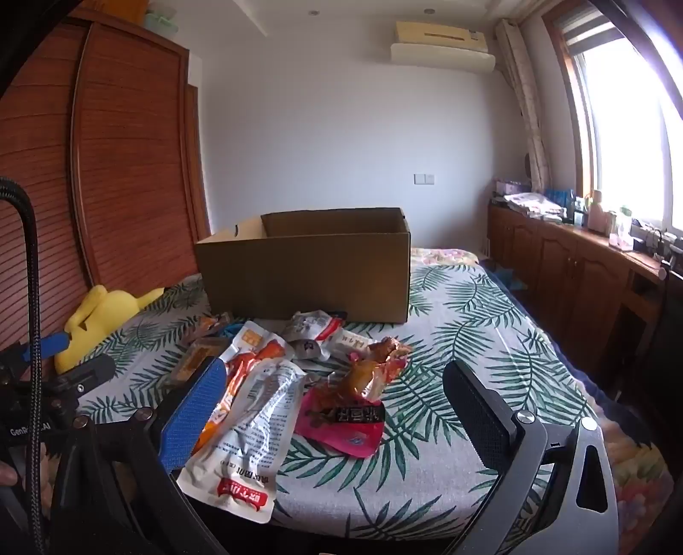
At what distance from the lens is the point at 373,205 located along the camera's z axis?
6.724 feet

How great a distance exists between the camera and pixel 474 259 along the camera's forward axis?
1.218 metres

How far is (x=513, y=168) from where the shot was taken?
1730 mm

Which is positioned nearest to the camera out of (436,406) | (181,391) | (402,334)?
(181,391)

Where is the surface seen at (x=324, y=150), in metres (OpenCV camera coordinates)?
(-0.075, -1.050, 1.911)

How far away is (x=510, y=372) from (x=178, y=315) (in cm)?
49.1

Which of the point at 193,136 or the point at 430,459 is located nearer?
the point at 430,459

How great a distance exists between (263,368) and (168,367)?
0.448 ft

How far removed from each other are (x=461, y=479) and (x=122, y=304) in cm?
85.6

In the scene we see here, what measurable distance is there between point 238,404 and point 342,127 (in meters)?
2.099

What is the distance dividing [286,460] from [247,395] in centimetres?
7.4

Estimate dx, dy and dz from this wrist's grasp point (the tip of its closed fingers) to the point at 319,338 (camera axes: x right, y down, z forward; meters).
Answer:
(-0.016, 0.023, 0.144)

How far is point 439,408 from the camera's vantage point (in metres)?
0.199

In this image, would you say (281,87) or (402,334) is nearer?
(402,334)

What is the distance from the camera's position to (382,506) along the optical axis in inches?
4.89

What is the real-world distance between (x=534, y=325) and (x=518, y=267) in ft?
5.253

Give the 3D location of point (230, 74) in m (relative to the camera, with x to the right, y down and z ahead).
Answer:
(-0.927, -1.857, 1.665)

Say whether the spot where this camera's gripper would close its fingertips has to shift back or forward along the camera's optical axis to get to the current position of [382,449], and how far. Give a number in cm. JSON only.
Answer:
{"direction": "forward", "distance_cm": 4.0}

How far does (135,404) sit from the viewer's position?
204 mm

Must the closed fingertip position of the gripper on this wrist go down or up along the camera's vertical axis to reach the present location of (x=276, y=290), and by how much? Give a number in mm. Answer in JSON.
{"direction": "up", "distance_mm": 27}

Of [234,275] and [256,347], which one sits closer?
[256,347]

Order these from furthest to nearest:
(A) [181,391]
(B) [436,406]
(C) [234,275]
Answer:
(C) [234,275], (B) [436,406], (A) [181,391]

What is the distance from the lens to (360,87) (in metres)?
1.666

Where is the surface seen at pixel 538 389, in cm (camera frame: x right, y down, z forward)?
(20.3, 10.6, 18.7)

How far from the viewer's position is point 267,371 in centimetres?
24.2

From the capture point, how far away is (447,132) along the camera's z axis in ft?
5.663

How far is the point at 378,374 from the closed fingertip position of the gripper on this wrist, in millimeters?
100
